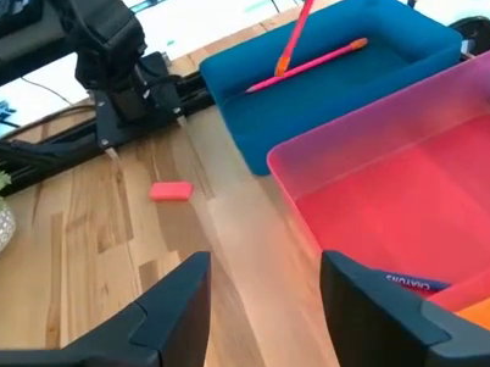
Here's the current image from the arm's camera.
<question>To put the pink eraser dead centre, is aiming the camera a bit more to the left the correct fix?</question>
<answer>yes</answer>
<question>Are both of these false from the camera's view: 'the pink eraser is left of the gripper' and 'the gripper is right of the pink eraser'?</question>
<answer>no</answer>
